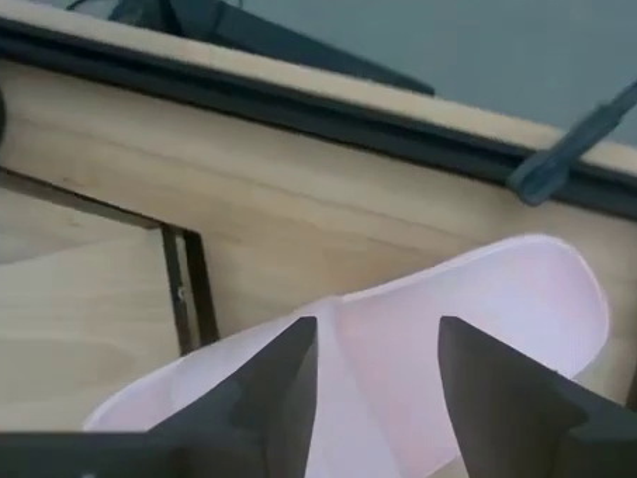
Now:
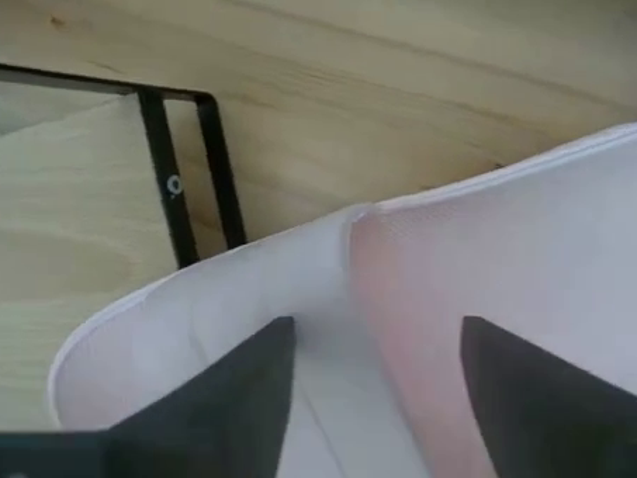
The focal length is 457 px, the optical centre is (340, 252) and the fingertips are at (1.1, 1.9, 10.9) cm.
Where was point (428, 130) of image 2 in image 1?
[351, 255]
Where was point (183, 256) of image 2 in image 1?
[185, 348]
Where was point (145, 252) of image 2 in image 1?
[150, 349]
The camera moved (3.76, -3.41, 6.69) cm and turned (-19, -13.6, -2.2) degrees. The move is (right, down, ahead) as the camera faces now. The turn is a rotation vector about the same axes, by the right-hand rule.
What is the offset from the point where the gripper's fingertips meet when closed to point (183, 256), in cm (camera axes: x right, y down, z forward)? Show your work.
Match in image 1: (185, 348)
Lens distortion: small
With the camera's turn undone = (185, 348) rotated by (19, 13.6, 2.2) degrees = (300, 190)
Shift in x = 300 - 183 = 117 px
Pixels from centre = 300 - 340 = -40 px
Depth = (focal length * move right - pixels from centre * move ahead) / shift = (457 * 3.76 - (-40) * 6.69) / 117 = (1718.32 - (-267.6)) / 117 = 1985.92 / 117 = 17.0 cm
Right of the camera = (x - centre x) * depth / focal length = (183 - 340) * 17.0 / 457 = -5.8 cm
Down from the camera = (y - centre y) * depth / focal length = (256 - 252) * 17.0 / 457 = 0.1 cm
Offset = (right, down, depth) - fingertips = (-5.8, 0.1, 17.0) - (1.1, 1.9, 10.9) = (-6.9, -1.8, 6.1) cm
Would closing now pinch that exact spot? no
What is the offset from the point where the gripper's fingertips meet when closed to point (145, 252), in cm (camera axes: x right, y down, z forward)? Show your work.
Match in image 1: (150, 349)
Lens distortion: small
With the camera's turn undone = (150, 349) rotated by (19, 13.6, 2.2) degrees = (270, 189)
Shift in x = 270 - 145 = 125 px
Pixels from centre = 270 - 340 = -70 px
Depth = (focal length * move right - pixels from centre * move ahead) / shift = (457 * 3.76 - (-70) * 6.69) / 125 = (1718.32 - (-468.3)) / 125 = 2186.62 / 125 = 17.5 cm
Right of the camera = (x - centre x) * depth / focal length = (145 - 340) * 17.5 / 457 = -7.5 cm
Down from the camera = (y - centre y) * depth / focal length = (252 - 252) * 17.5 / 457 = 0.0 cm
Offset = (right, down, depth) - fingertips = (-7.5, 0.0, 17.5) - (1.1, 1.9, 10.9) = (-8.6, -1.9, 6.6) cm
Would closing now pinch that exact spot? no
